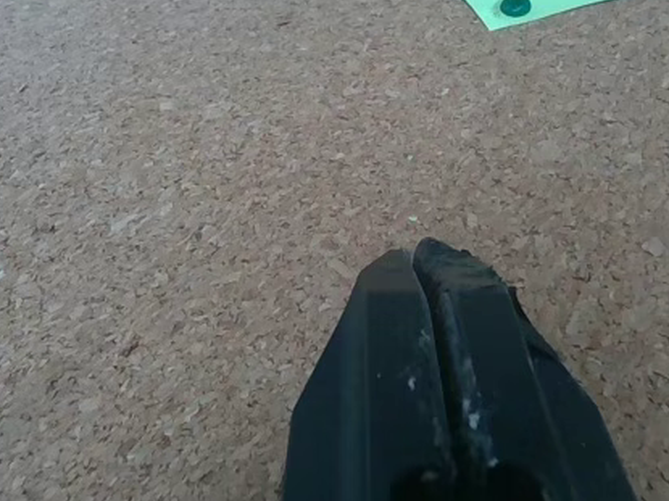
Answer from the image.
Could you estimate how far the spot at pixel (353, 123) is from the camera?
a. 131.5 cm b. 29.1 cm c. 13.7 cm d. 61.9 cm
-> c
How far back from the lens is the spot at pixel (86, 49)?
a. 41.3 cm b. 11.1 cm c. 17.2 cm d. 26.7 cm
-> c
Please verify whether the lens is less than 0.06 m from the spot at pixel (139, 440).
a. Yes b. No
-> b
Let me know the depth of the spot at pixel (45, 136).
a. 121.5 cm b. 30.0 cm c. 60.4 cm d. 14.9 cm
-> d
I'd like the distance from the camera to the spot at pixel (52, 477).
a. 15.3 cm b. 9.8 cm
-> b
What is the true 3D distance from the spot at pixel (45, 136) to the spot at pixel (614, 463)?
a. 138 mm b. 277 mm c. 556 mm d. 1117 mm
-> a
